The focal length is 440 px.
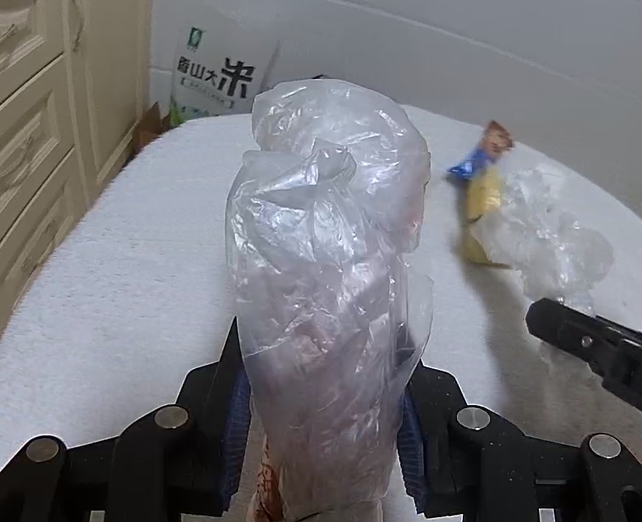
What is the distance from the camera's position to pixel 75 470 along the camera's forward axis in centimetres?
6.6

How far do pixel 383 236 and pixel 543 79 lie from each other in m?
1.110

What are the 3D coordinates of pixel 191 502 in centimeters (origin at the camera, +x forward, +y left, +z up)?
(6.8, 2.2, -4.4)

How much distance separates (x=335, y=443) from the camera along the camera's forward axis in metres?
0.097

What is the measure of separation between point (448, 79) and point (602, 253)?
3.010ft

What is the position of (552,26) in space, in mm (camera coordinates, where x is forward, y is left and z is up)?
(841, -562, 536)

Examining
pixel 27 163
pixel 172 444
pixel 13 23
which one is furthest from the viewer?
pixel 27 163

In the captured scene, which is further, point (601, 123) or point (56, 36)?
point (601, 123)

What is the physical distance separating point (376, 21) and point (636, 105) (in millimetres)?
741

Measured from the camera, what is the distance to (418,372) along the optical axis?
0.327 feet

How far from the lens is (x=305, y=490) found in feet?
0.339

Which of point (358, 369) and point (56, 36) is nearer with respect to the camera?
point (358, 369)

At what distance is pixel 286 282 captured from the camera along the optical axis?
0.089 metres

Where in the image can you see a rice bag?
(213, 77)

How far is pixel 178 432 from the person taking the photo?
73 mm

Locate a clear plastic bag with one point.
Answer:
[328,257]

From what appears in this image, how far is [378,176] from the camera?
99mm

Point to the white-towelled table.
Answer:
[117, 264]

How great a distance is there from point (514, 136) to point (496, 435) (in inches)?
47.08

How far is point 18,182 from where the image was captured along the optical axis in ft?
1.893
